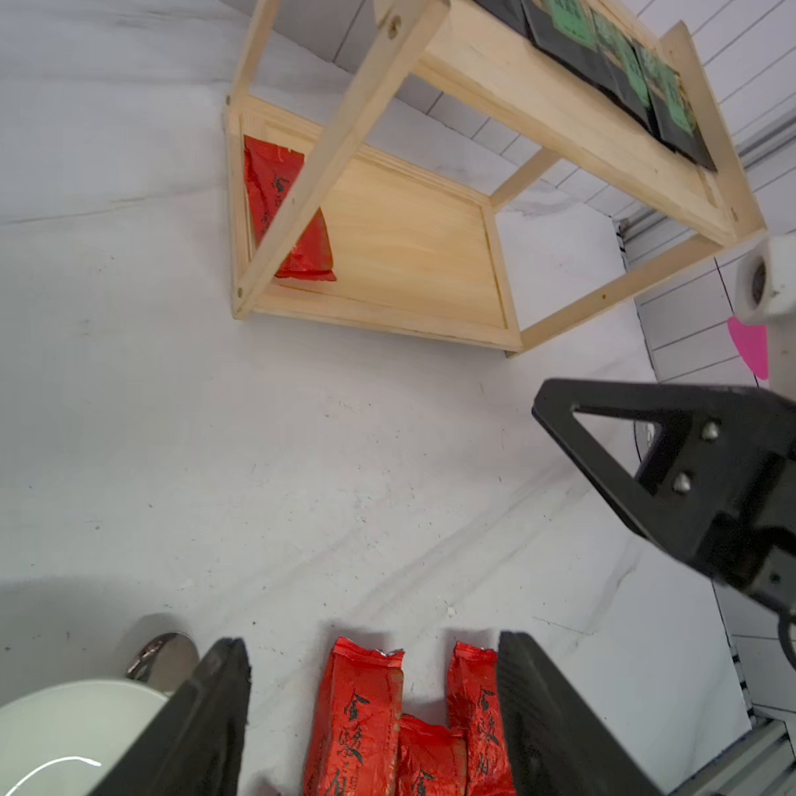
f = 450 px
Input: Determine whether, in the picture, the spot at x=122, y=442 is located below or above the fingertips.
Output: above
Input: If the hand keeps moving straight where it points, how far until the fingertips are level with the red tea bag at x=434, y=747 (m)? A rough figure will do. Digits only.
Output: 0.10
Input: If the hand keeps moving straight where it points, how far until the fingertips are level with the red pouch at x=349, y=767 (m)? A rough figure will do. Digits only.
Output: 0.08
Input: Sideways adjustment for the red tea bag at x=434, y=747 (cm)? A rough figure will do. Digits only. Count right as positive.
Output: 5
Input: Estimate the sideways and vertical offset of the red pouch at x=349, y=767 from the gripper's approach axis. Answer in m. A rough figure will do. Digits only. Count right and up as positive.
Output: (-0.01, -0.20)
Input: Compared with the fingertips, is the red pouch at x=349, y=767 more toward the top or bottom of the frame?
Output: bottom
